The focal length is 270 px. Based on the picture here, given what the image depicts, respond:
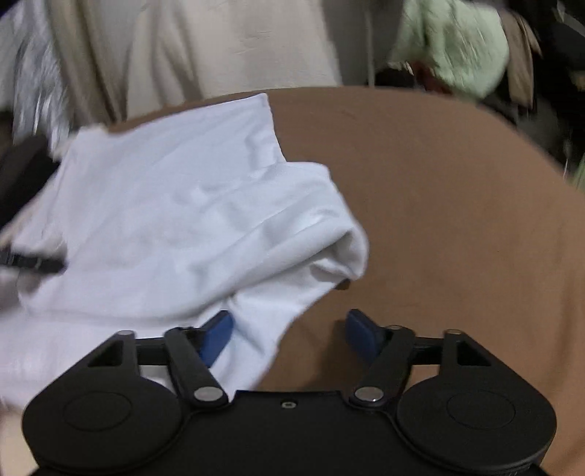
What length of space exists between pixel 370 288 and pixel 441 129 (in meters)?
0.371

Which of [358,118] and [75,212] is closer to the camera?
[75,212]

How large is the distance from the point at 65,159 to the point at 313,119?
0.555 metres

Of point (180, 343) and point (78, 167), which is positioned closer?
point (180, 343)

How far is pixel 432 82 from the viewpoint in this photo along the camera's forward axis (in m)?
0.769

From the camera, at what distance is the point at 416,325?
0.486 ft

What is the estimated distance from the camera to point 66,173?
0.395 m

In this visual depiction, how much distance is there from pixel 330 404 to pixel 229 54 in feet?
3.063

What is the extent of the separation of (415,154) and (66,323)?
0.421 meters

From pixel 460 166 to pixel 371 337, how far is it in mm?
309

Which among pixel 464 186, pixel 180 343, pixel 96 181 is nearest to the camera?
pixel 180 343

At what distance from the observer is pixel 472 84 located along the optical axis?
666 millimetres

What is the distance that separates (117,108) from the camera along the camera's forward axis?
1046 mm

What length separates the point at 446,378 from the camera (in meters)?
0.056

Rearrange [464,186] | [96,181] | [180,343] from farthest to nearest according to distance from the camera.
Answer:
[96,181] → [464,186] → [180,343]

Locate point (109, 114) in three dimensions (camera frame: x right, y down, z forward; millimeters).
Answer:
(-918, -718, 1045)

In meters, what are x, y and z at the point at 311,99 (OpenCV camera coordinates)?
(0.052, -0.309, 0.483)

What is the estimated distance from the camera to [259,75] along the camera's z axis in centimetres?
73.1

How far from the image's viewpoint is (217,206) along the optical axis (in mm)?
246

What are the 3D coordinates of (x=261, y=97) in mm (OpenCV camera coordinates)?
(-51, -328, 506)

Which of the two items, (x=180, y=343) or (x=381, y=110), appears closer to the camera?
(x=180, y=343)

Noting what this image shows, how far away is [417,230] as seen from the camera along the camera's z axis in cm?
20.7

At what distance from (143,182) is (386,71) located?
3.133 ft
